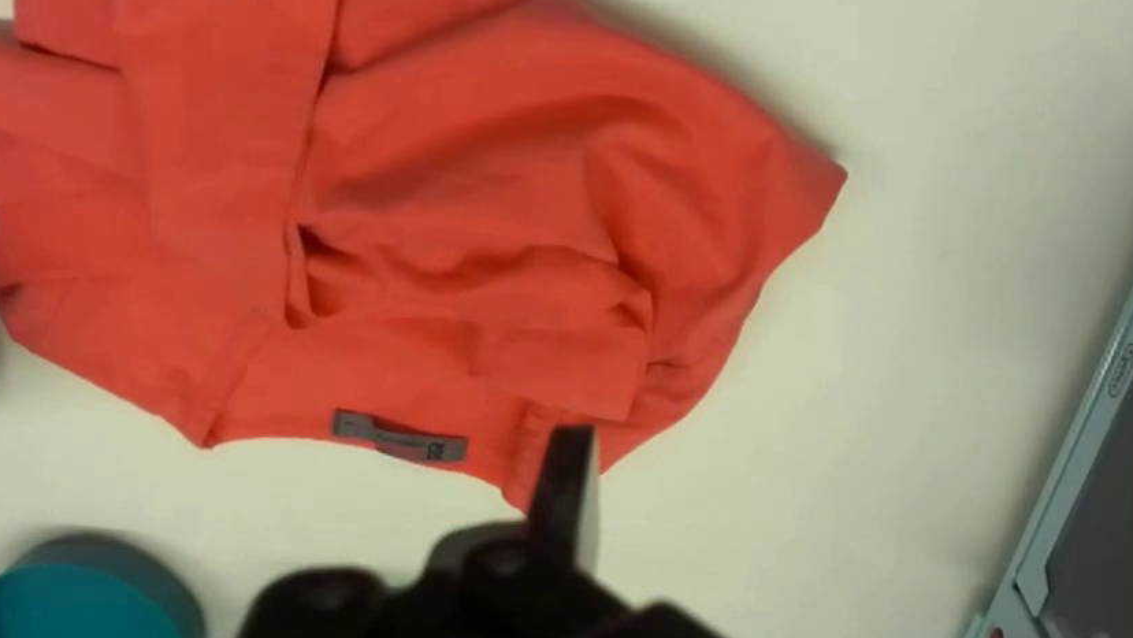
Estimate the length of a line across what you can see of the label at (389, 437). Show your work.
Actual span: about 6.8 cm
Opposite edges: (332, 424), (465, 456)
Span in pixels = sqrt((465 - 332)^2 + (456 - 424)^2) = 137 px
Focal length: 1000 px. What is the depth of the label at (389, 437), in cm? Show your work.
Distance = focal length * actual span / span in pixels = 1000 * 6.8 / 137 = 49.6 cm
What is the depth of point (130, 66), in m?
0.39
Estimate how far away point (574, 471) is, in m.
0.14
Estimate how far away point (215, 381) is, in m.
0.49
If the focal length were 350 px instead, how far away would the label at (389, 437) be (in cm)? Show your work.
Distance = focal length * actual span / span in pixels = 350 * 6.8 / 137 = 17.4 cm
